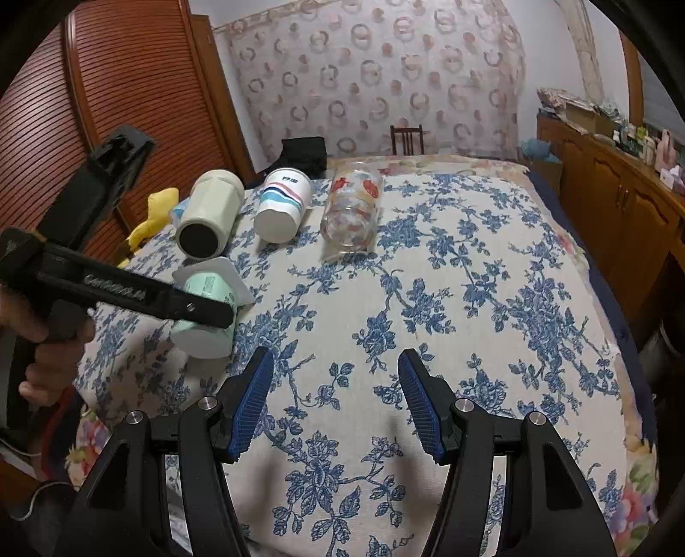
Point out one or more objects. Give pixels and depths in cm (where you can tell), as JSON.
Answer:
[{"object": "patterned curtain", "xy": [377, 77], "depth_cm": 147.4}, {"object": "dark chair", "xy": [407, 139], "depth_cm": 175.1}, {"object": "green cup", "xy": [203, 341], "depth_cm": 16.8}, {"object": "wooden cabinet", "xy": [608, 193]}, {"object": "yellow plush toy", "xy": [150, 219], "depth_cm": 63.5}]

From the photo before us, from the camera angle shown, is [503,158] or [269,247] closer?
[269,247]

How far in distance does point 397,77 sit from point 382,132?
0.48m

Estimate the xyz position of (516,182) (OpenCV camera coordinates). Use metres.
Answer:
(0.766, -0.431, 0.861)

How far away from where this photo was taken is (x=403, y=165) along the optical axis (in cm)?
118.0

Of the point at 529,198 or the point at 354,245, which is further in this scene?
the point at 529,198

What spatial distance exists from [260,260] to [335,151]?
1.99 meters

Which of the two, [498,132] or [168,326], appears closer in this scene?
[168,326]

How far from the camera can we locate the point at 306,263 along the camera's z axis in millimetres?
265

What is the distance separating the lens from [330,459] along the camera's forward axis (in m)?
0.12

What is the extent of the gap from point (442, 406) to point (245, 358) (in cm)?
15.7

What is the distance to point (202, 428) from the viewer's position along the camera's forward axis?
0.06 metres

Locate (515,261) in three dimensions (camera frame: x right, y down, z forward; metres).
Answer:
(0.169, -0.021, 0.206)

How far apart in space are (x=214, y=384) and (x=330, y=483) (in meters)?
0.11

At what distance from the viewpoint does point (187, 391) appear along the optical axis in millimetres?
174

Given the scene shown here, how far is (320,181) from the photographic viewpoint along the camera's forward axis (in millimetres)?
437

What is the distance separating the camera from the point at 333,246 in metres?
0.27

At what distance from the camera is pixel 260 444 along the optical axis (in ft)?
0.45
